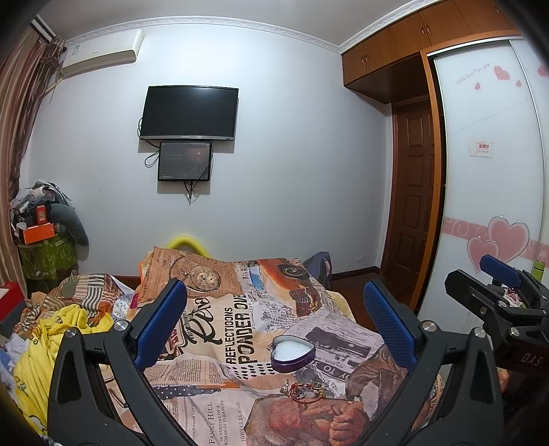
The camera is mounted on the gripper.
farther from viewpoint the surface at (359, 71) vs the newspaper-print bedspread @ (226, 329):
The surface at (359, 71)
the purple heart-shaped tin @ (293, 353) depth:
0.40 metres
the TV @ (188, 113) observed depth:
1.33 metres
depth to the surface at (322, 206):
1.93 metres
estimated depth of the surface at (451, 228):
0.95 metres
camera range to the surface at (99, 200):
1.24 metres
